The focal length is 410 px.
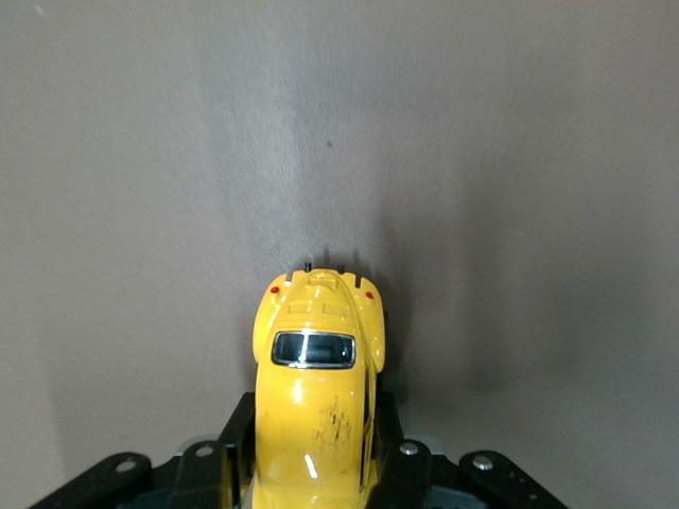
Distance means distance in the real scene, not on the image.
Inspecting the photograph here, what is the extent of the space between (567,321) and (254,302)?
0.419 feet

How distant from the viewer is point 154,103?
162mm

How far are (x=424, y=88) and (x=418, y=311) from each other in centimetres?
8.7

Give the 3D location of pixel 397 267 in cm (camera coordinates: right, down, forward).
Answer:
(2.2, 0.3, 16.6)

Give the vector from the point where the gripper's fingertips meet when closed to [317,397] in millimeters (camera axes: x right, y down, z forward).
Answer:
(3, -21, -41)

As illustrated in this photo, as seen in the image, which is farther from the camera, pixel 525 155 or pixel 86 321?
pixel 86 321

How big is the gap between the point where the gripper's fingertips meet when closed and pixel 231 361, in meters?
0.044

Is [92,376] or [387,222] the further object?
[92,376]

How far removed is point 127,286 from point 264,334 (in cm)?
7.6

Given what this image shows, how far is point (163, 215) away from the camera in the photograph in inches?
6.67

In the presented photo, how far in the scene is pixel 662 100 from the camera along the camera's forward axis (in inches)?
5.86

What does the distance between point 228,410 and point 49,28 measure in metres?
0.172

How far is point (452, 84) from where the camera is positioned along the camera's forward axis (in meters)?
0.153

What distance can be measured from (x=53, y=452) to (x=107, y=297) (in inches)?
3.25

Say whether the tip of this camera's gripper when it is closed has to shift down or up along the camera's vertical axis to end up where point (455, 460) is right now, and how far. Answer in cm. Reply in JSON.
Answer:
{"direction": "down", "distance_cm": 2.5}

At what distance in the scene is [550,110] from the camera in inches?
5.99

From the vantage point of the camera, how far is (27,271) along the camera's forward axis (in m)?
0.178

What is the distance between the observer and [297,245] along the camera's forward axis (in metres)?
0.167

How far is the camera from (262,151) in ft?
0.533

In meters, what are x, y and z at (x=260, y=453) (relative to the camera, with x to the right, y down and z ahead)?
(-0.026, 0.060, 0.127)

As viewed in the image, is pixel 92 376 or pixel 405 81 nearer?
pixel 405 81

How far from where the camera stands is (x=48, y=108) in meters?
0.166

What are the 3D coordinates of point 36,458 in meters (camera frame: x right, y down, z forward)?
(-0.144, 0.094, 0.192)

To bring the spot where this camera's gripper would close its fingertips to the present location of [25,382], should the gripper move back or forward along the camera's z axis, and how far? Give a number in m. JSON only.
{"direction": "forward", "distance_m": 0.022}

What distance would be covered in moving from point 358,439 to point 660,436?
5.30 inches
